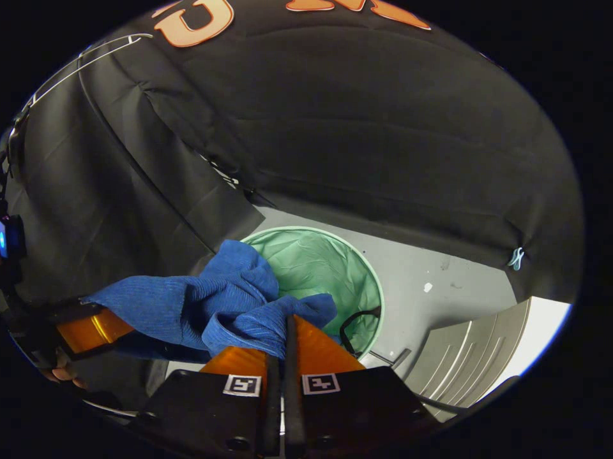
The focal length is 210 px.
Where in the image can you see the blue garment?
[200, 306]

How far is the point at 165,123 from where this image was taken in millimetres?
614

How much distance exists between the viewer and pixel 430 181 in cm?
57.7

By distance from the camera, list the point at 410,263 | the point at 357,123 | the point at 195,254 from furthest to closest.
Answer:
the point at 195,254 → the point at 410,263 → the point at 357,123

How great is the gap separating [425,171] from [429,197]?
12.5cm

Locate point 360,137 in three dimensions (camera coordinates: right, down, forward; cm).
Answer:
(17.3, -31.6, 55.3)

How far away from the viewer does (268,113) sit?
1.886 feet

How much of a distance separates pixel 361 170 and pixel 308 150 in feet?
0.666

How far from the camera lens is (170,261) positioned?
0.900 metres

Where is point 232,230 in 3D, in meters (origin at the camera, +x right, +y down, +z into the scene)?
(-0.405, 0.005, 1.073)

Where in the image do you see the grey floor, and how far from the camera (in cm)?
(442, 287), 73.9 cm

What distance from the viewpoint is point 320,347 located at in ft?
0.340

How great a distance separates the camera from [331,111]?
500mm

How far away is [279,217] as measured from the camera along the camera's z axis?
3.896ft

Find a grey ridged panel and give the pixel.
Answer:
[474,357]

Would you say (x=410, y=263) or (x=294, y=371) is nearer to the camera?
(x=294, y=371)

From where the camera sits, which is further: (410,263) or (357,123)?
(410,263)

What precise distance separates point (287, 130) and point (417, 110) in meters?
0.431

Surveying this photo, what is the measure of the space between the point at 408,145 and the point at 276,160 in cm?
51.3

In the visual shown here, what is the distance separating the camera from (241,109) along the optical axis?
0.589 meters
